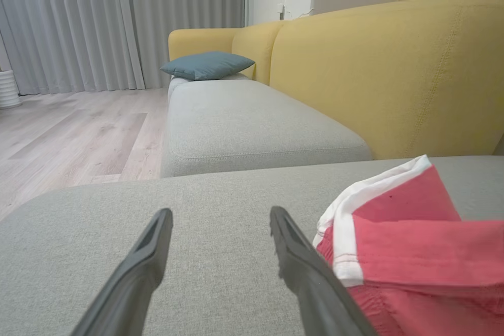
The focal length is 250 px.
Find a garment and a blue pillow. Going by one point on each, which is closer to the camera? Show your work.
Garment: at (427, 264), depth ≈ 15.9 cm
Blue pillow: at (207, 65), depth ≈ 153.2 cm
Compare the depths: 15.9 < 153.2
Answer: garment
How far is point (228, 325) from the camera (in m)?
0.20
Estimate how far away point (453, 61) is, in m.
0.50
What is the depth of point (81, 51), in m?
3.07
